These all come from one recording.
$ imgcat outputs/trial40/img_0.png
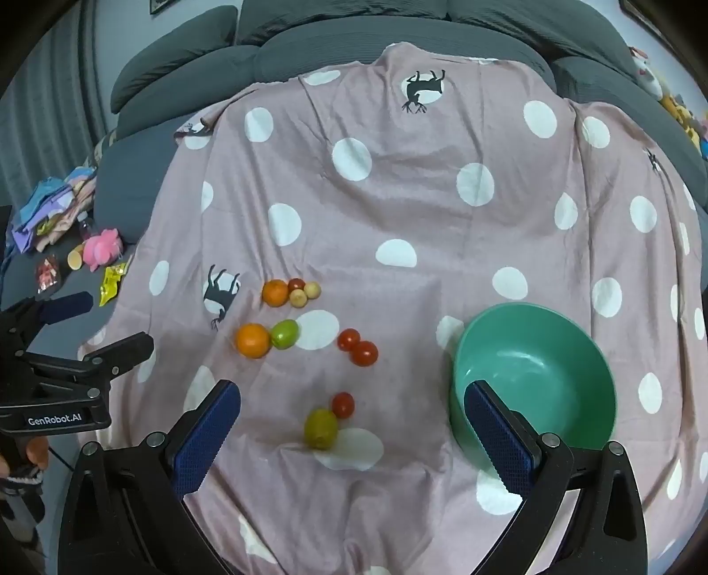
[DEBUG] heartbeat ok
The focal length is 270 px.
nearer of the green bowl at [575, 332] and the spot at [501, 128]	The green bowl at [575, 332].
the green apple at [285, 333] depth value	0.342 m.
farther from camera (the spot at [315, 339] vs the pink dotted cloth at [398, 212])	The pink dotted cloth at [398, 212].
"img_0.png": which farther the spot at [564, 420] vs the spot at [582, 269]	The spot at [582, 269].
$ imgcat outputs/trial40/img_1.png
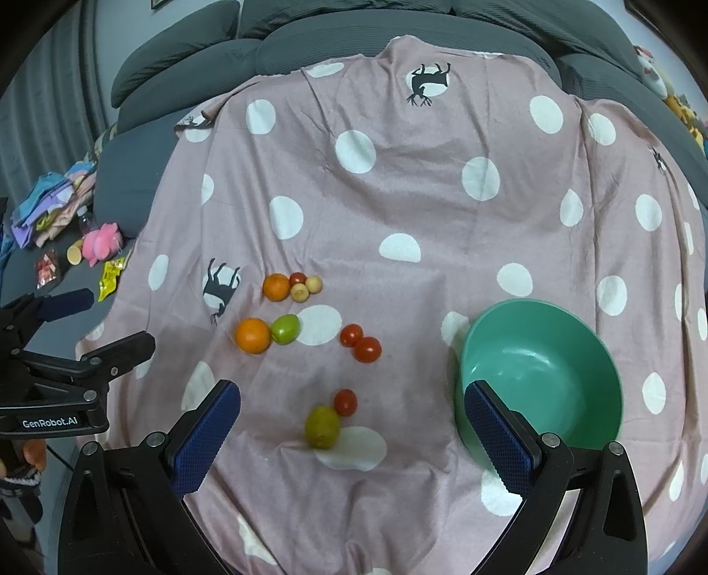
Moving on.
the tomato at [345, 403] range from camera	0.262 m.
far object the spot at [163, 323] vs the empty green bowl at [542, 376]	The spot at [163, 323].
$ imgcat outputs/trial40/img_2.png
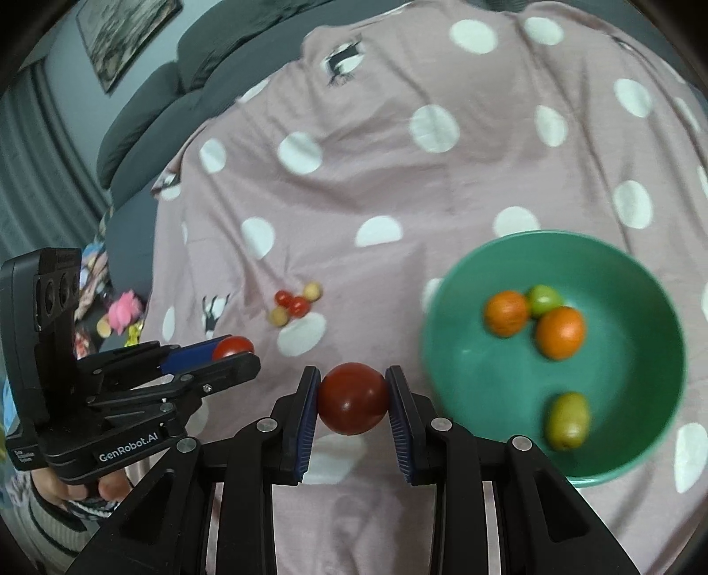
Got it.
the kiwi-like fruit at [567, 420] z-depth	0.128 m.
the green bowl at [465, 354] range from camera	0.224 m.
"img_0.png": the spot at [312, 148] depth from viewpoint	0.395 m.
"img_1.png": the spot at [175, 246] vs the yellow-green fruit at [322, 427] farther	The spot at [175, 246].
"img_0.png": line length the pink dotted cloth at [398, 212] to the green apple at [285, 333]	0.257 m.
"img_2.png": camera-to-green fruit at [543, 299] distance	0.202 m.
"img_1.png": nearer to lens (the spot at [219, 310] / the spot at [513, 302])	The spot at [513, 302].
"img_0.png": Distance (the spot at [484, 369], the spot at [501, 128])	0.359 m.
